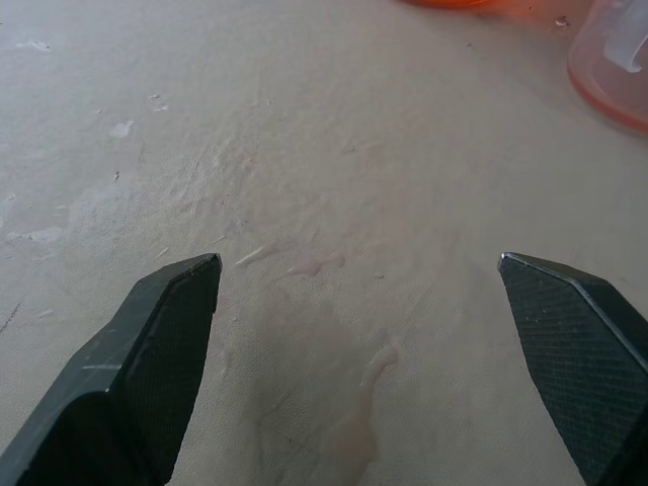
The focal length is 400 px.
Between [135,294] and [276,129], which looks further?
[276,129]

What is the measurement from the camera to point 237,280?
12.1cm

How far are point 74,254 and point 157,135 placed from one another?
0.181 ft

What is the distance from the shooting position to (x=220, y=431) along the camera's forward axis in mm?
96

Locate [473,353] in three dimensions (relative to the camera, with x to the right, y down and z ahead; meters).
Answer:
(0.040, 0.030, 0.107)

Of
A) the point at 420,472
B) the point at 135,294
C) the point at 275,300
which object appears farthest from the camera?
the point at 275,300

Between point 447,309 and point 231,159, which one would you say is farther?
point 231,159

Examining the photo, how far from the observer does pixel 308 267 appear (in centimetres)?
12.5

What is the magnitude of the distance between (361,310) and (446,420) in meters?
0.036

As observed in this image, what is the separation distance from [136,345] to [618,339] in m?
0.074

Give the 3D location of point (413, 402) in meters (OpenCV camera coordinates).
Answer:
(0.023, 0.040, 0.101)

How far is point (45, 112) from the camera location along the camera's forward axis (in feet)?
0.516

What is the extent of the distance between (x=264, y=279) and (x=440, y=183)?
0.072 m

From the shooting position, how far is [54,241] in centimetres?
12.6

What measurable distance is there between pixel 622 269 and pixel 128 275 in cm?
15.3

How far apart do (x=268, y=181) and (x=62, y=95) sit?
3.88 inches

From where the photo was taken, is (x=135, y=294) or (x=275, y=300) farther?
(x=275, y=300)

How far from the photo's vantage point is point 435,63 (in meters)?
0.178

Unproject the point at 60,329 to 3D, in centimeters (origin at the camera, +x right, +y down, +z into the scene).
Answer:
(-7.4, 2.4, 11.1)

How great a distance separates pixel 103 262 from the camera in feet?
0.406

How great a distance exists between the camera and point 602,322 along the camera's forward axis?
0.063 metres

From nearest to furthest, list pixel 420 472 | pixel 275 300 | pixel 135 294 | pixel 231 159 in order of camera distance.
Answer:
pixel 135 294, pixel 420 472, pixel 275 300, pixel 231 159

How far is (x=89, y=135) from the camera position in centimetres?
15.2
